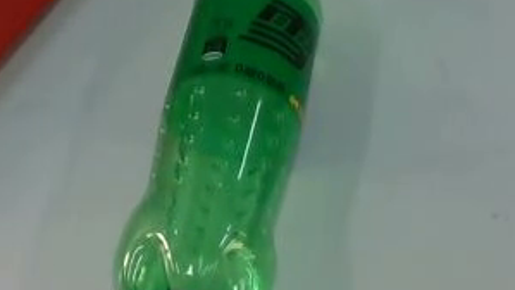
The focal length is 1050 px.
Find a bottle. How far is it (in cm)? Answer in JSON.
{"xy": [197, 247], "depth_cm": 40.2}
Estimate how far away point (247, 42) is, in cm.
44.8
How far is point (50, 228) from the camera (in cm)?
46.3
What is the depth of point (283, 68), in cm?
44.7
